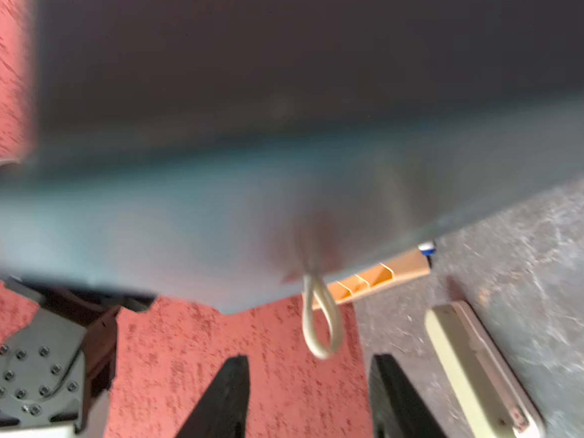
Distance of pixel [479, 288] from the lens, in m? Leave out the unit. 0.299
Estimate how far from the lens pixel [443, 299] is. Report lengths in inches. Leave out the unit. 14.1
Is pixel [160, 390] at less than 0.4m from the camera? no
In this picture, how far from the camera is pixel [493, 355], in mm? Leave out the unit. 282
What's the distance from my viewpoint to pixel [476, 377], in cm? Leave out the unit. 27.6
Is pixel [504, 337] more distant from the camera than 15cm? yes
